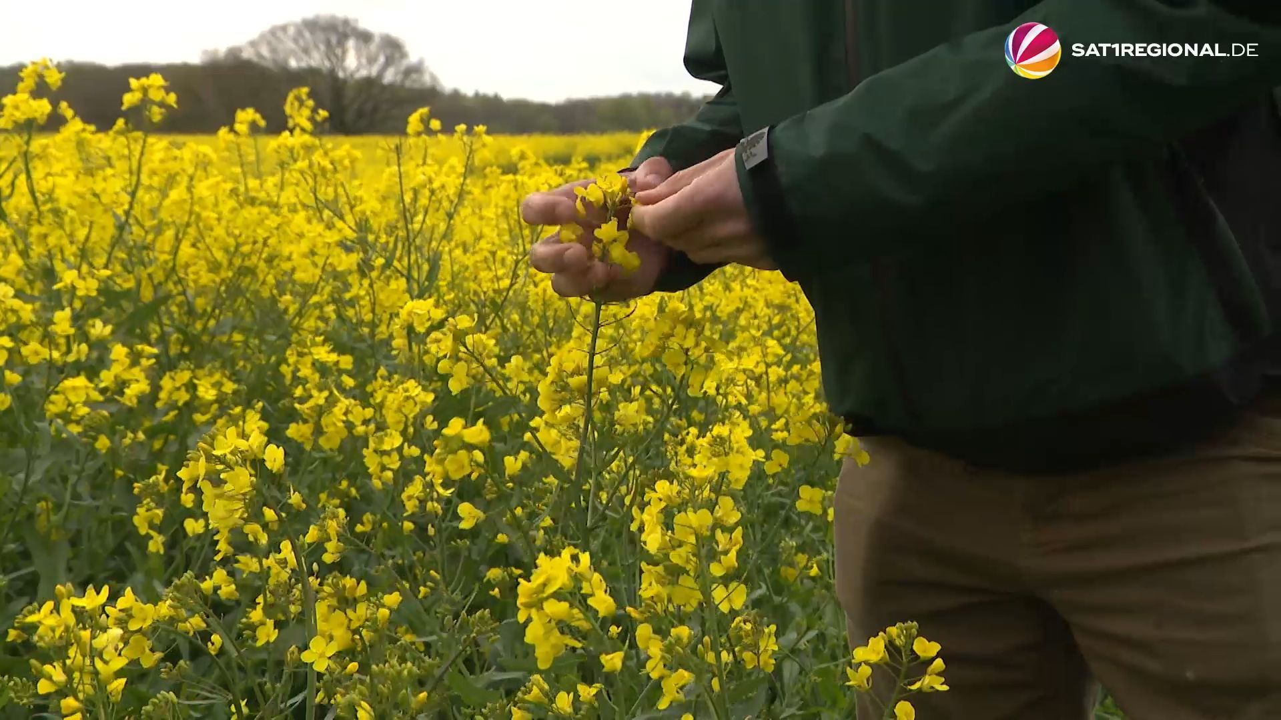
> Find the difference in distance from the camera, the green stem seen at (587, 421) versus the jacket cuff seen at (768, 203).
0.198 m
> Tell me how far into the scene the surface at (1223, 525) sits, measured from the camera.
1.153 m
> At what distance from the camera does the surface at (1135, 241) appear?
1.090 m
> Find the distance between the surface at (1152, 319) and the camera.
1.091 m
> is the surface at (1206, 183) further away than 0.5 m from cam
yes
